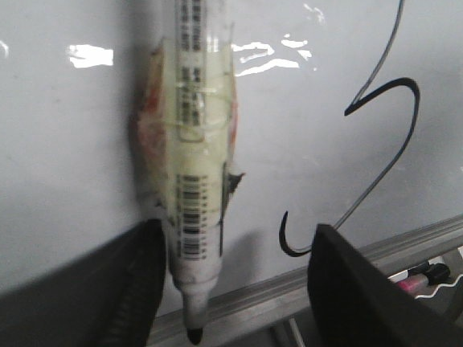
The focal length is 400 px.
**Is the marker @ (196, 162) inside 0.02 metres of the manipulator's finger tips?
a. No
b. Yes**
a

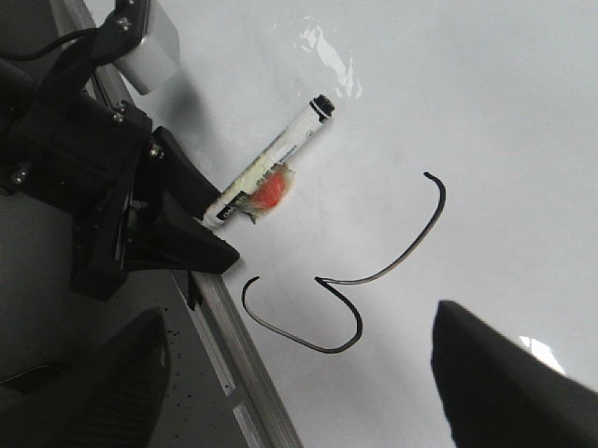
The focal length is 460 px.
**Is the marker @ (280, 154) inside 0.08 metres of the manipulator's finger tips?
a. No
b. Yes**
a

